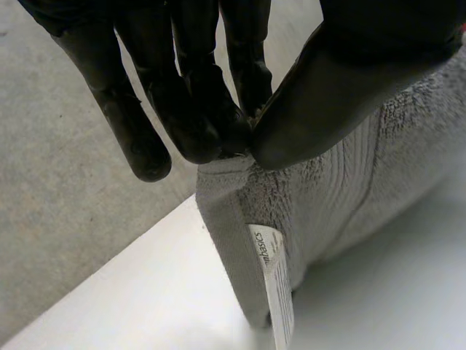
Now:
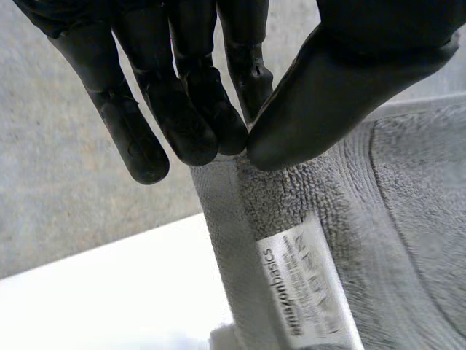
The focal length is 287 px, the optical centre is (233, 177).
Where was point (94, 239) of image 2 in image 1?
[59, 291]
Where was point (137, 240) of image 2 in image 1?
[96, 278]
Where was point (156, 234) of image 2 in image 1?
[109, 268]
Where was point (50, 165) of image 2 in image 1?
out of view
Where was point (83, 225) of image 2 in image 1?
[45, 285]
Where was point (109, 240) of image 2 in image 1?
[73, 286]
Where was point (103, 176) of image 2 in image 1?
[46, 240]
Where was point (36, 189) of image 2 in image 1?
out of view
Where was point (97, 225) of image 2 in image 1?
[57, 280]
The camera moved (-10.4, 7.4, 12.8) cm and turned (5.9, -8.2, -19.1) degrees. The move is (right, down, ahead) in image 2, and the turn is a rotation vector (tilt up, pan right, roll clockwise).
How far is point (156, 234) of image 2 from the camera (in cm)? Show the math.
Same point in image 1: (109, 268)
Lens distortion: small
With the camera's turn undone = (109, 268) rotated by (-5.9, 8.2, 19.1) degrees = (125, 256)
Shift in x = 125 - 156 = -31 px
Pixels from centre = 125 - 233 = -108 px
Depth = (focal length · move right - pixels from centre · move ahead) / shift = (287 · (-10.4) - (-108) · 12.8) / (-31) = (-2984.8 - (-1382.4)) / (-31) = -1602.4 / (-31) = 51.7 cm
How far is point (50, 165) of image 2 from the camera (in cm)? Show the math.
Same point in image 1: out of view, so can't triangulate
Depth ≈ 45.2 cm
